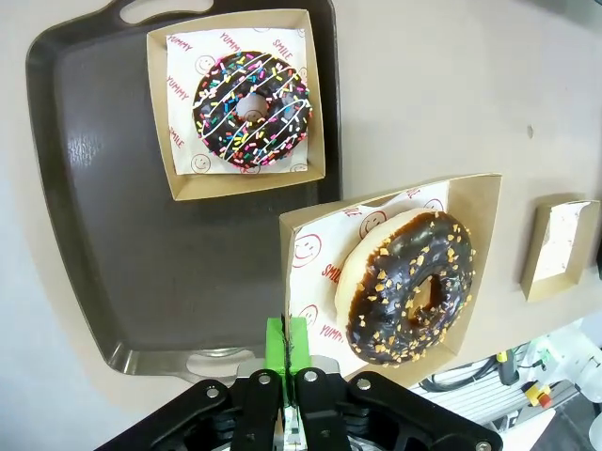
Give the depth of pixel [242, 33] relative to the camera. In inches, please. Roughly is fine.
~10in.
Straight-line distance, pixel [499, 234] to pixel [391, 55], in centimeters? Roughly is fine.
~26cm.
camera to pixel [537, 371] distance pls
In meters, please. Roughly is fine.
~0.73m.
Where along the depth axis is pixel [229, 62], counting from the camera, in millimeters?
~235mm.
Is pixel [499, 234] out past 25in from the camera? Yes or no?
No.
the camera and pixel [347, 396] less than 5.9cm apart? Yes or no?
No.
